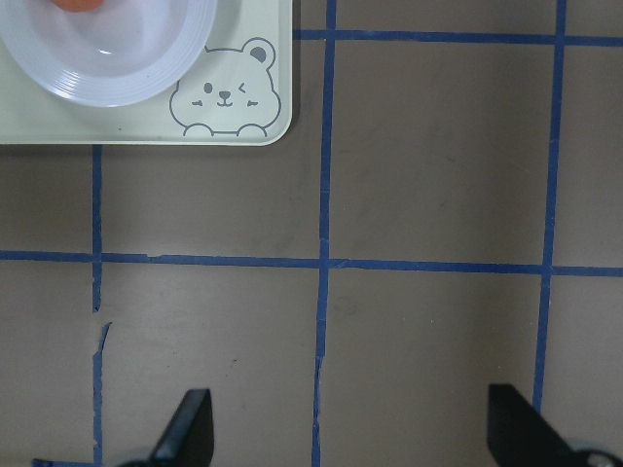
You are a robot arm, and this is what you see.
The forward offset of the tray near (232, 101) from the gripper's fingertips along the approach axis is 33 centimetres.
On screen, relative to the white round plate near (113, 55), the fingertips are lower.
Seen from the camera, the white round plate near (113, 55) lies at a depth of 47 centimetres.
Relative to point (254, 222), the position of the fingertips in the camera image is lower.
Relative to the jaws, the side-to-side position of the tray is 10 centimetres to the left.
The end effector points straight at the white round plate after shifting 22 centimetres to the left and 21 centimetres up.
